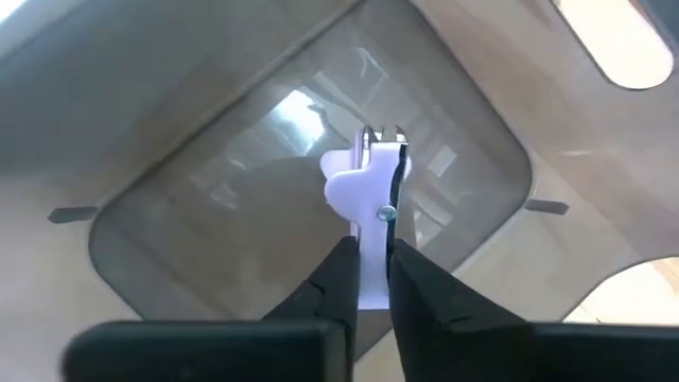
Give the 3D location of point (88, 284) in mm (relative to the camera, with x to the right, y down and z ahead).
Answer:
(-101, 37, 138)

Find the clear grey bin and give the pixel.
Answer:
[159,212]

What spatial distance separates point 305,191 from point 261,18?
7.3cm

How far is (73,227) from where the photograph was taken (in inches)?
5.37

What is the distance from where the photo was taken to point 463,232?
157mm

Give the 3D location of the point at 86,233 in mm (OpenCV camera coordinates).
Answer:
(-101, 16, 137)

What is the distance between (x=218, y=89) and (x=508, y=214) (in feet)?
0.451

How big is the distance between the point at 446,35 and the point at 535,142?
0.061m

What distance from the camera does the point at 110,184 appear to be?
0.449 feet

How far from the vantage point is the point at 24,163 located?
0.133 meters

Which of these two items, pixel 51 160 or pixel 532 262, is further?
pixel 532 262

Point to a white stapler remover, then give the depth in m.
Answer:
(361,196), 0.103 m

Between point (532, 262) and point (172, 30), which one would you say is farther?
point (532, 262)

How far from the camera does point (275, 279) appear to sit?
148 mm

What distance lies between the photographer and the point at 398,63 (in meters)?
0.150

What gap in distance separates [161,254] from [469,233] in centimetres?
13.3

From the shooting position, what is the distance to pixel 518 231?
158 millimetres

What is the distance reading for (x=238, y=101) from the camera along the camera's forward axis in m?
0.142
